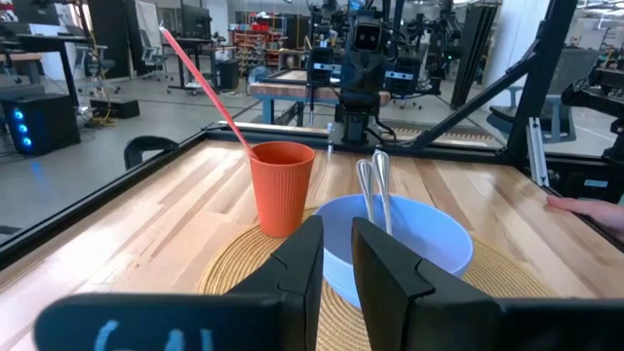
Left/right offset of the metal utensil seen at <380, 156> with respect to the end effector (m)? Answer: right by 0.074
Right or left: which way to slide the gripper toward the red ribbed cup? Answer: left
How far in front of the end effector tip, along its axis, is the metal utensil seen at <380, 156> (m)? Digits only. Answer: 0.293
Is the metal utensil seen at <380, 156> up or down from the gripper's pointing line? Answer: down
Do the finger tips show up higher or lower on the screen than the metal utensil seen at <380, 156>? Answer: lower
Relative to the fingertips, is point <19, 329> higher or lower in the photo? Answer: lower
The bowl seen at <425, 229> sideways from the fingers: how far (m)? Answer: right by 0.115
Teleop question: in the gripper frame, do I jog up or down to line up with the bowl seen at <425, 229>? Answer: down
